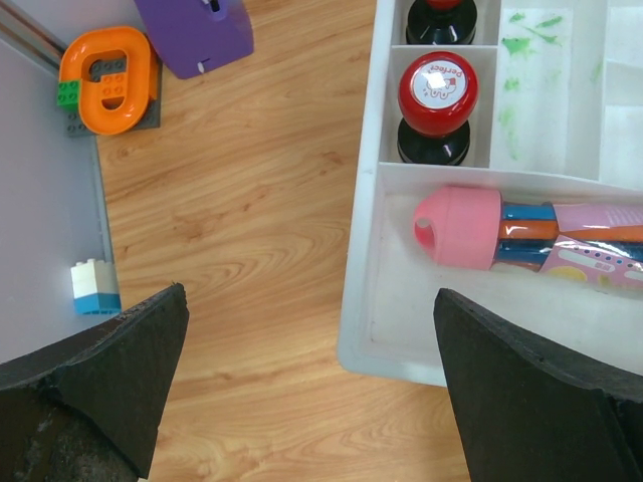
does the point at (262, 167) sit further than 8 inches away from the lens
Answer: Yes.
Seen from the camera, which is farther off, the point at (625, 454) or the point at (233, 70)?
Answer: The point at (233, 70).
Which is closer to where the photo was taken from, the point at (623, 301) or the point at (309, 427)?
Answer: The point at (623, 301).
What depth would a depth sensor at the camera report for the point at (486, 263)?
Answer: Roughly 8.5 inches.
